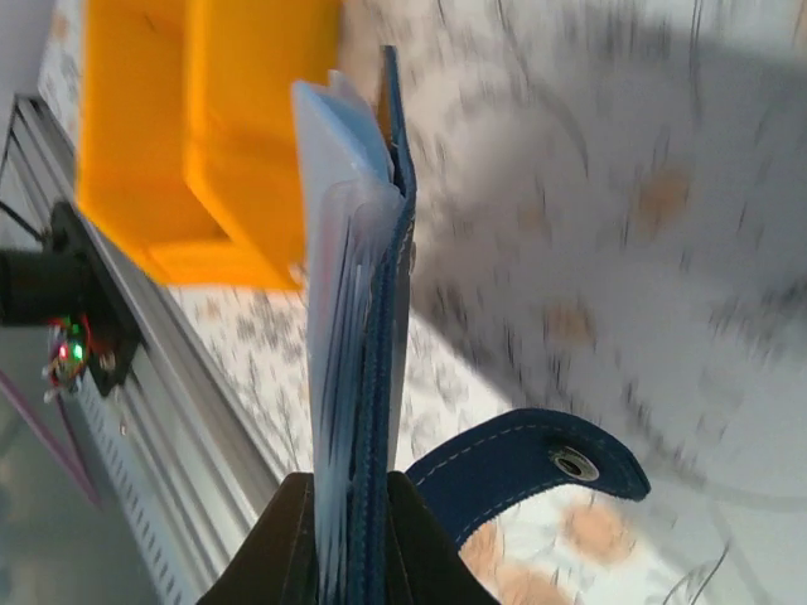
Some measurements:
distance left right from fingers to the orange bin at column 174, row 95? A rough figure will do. left: 10 cm
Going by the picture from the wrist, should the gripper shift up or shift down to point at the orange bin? up
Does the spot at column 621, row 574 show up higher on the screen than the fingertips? no
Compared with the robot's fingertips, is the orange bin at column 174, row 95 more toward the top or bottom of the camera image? top
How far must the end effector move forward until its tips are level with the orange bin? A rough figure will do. 25 cm
